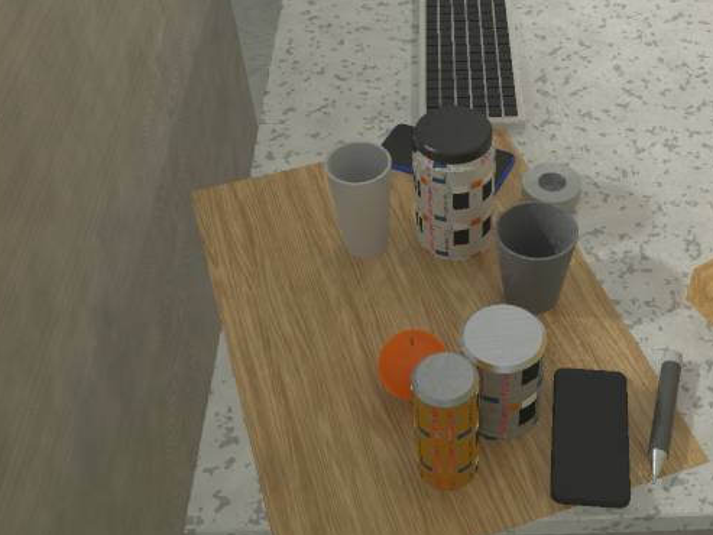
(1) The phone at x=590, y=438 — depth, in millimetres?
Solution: 803 mm
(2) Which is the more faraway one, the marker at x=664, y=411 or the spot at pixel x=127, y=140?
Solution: The spot at pixel x=127, y=140
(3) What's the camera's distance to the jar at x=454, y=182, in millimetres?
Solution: 890 mm
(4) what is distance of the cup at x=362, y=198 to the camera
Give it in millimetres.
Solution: 917 mm
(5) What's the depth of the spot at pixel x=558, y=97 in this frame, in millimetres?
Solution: 1156 mm
